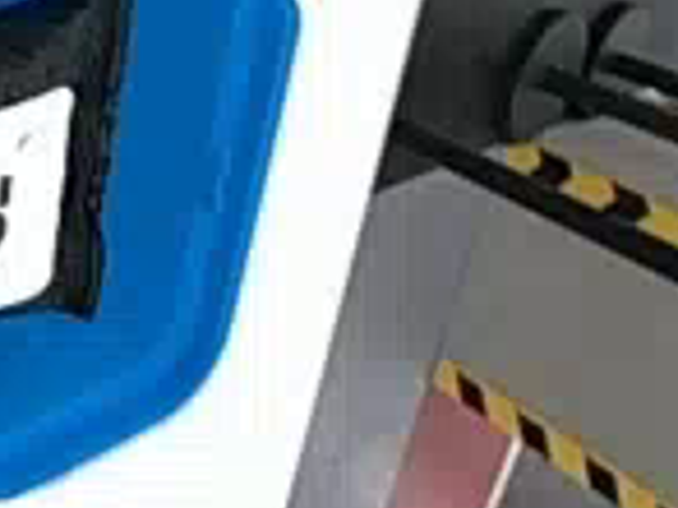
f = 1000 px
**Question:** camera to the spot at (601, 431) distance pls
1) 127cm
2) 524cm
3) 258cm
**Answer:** 3) 258cm

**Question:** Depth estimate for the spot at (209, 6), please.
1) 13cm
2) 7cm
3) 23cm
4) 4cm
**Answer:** 3) 23cm

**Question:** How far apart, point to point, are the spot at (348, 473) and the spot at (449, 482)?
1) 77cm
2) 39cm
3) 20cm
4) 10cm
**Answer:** 1) 77cm

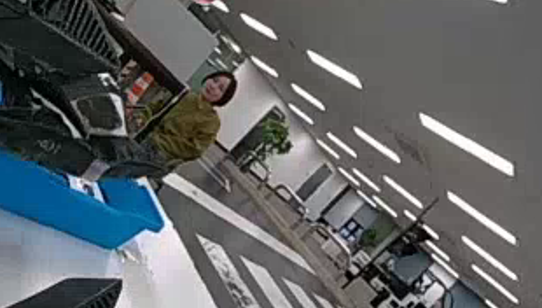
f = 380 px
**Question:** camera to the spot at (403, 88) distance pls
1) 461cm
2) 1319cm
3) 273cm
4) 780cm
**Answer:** 1) 461cm

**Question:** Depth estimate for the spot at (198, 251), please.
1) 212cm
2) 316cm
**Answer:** 2) 316cm

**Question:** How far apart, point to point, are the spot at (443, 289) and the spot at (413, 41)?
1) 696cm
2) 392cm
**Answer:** 1) 696cm

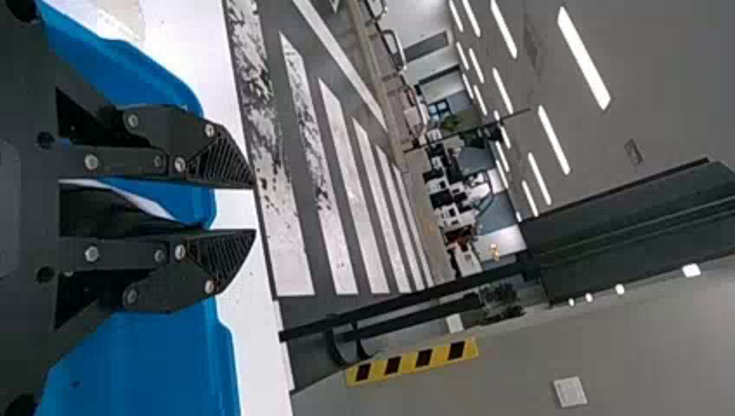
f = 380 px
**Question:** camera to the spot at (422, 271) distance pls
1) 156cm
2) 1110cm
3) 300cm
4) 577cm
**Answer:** 4) 577cm

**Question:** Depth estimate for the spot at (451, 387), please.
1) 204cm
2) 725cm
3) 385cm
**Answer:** 1) 204cm

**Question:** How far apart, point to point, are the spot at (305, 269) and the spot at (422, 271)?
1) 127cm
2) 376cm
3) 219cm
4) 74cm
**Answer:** 2) 376cm

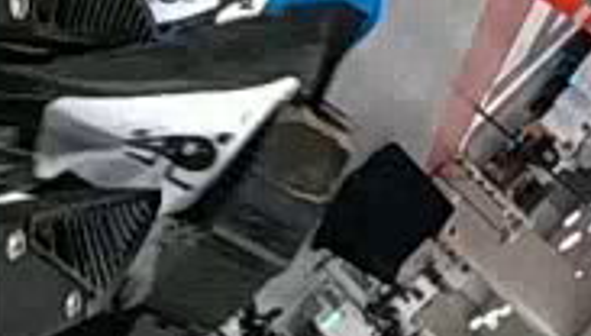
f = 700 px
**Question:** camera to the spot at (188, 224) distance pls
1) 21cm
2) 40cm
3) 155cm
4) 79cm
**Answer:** 1) 21cm

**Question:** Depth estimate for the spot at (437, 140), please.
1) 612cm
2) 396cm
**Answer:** 1) 612cm

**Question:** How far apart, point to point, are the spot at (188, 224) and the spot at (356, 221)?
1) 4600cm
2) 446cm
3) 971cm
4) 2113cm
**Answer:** 2) 446cm

